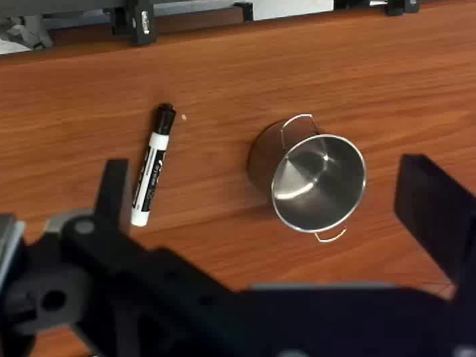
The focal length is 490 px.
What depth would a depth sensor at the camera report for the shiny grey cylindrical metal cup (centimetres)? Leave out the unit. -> 53
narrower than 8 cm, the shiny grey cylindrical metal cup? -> No
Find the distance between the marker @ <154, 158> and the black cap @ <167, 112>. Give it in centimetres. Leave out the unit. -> 5
